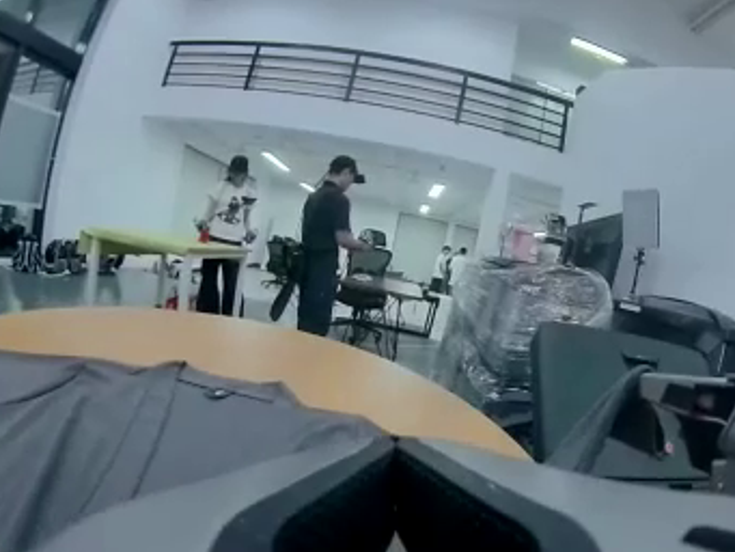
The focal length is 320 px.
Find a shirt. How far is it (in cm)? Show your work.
Location: (326, 208)
Endpoints: (326, 182), (326, 249)
Apparent span = 249 - 182 = 67 px
Actual span ≈ 43.4 cm
Distance = focal length · actual span / apparent span = 320 · 43.4 / 67 = 207.3 cm
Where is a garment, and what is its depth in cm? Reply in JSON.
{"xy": [212, 305], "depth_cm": 302.9}
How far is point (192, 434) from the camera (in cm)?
33.4
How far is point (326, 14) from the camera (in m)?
4.043
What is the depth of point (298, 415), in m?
0.430
